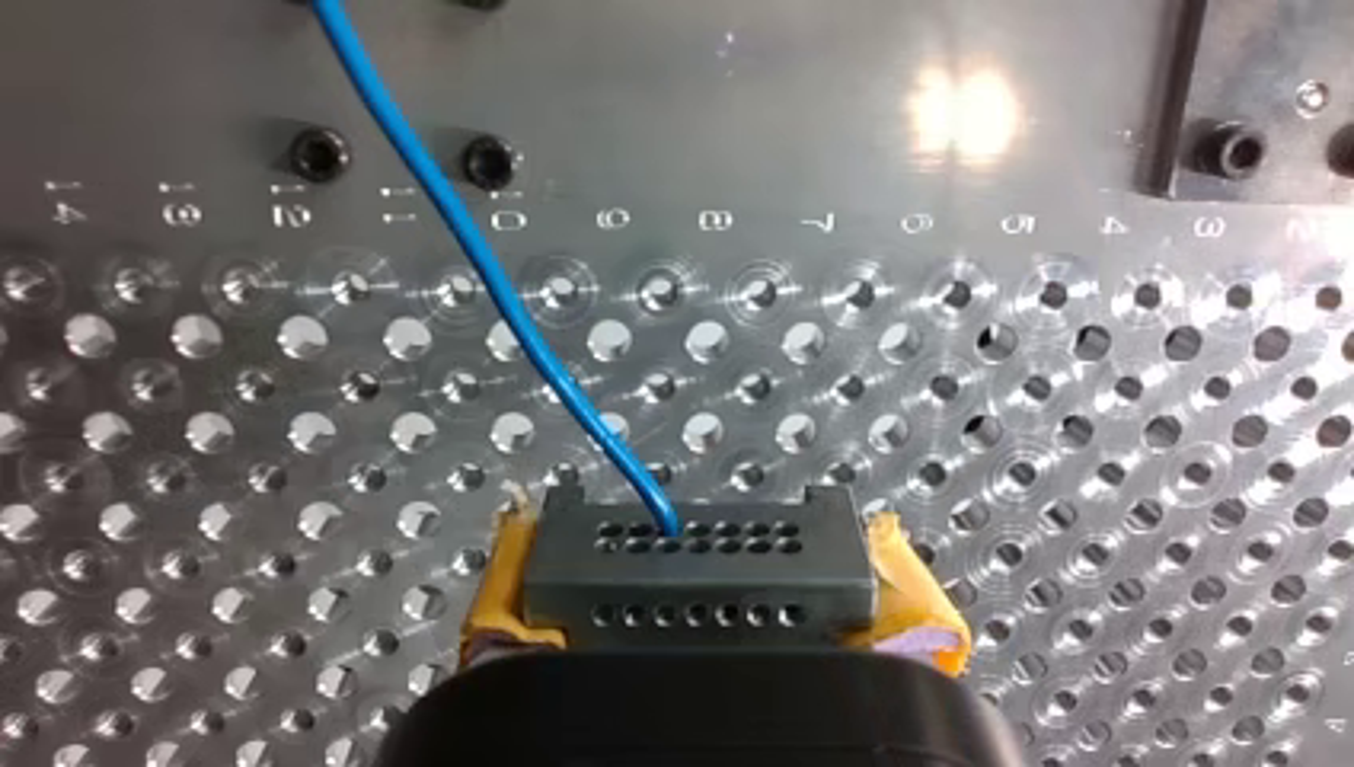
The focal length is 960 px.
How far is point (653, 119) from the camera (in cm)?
18.0
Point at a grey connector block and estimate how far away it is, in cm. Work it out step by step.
Pixel: (704, 554)
Edge pixels: (525, 567), (867, 567)
Apparent size = 867 − 525 = 342 px
True size ≈ 4.0 cm
Distance = focal length × true size / apparent size = 960 × 4.0 / 342 = 11.2 cm
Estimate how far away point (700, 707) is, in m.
0.075
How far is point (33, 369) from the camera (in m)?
0.187
